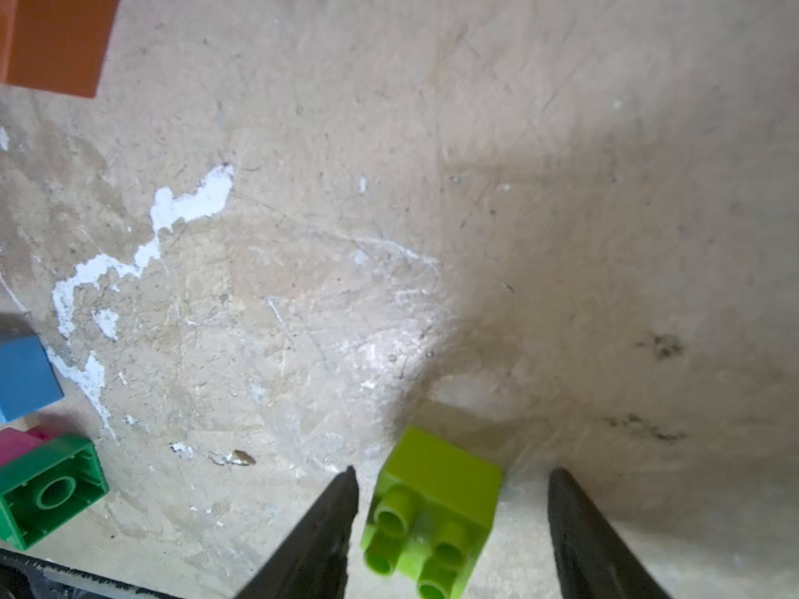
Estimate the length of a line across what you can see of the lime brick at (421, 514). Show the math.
True size ≈ 3.1 cm
Opposite edges: (373, 493), (485, 543)
Apparent size = √((485 − 373)² + (543 − 493)²) = 123 px
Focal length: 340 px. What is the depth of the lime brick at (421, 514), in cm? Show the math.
Distance from the camera = focal length × true size / apparent size = 340 × 3.1 / 123 = 8.6 cm
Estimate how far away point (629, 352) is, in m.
0.08
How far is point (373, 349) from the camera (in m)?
0.10
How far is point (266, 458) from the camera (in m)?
0.13
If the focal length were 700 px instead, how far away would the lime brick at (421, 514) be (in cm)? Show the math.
Distance from the camera = focal length × true size / apparent size = 700 × 3.1 / 123 = 17.6 cm
